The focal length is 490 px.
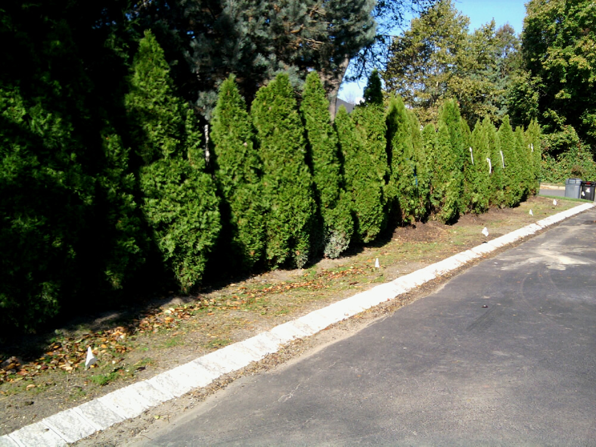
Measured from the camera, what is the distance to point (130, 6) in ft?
30.7

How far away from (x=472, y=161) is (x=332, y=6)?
766cm

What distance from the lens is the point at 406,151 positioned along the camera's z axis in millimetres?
12961

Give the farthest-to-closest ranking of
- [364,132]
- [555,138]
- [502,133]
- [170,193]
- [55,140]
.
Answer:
[555,138]
[502,133]
[364,132]
[170,193]
[55,140]

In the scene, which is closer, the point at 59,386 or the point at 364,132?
the point at 59,386

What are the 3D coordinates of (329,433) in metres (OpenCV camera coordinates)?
(0.24, 1.60, 3.72)

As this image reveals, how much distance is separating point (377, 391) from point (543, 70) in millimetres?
38990

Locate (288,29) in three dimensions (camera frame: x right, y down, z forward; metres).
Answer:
(-0.24, -4.76, 11.98)

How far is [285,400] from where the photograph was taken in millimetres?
4309

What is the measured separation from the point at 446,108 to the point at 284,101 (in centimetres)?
875

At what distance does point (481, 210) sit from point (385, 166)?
8.05 meters

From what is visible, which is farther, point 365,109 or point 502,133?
point 502,133

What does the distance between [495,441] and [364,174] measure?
7.87m

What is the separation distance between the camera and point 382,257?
10.8 m

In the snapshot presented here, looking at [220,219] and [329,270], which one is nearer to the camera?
[220,219]

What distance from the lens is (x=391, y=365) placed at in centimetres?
504

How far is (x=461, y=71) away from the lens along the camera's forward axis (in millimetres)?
36312

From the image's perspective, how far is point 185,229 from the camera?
6957 mm

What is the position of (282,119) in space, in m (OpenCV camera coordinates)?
(-0.27, -1.85, 8.67)

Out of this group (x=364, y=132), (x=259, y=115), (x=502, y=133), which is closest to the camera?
(x=259, y=115)

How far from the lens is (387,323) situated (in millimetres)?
6508

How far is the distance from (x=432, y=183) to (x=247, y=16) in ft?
23.5

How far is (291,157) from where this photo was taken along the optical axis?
28.6 feet
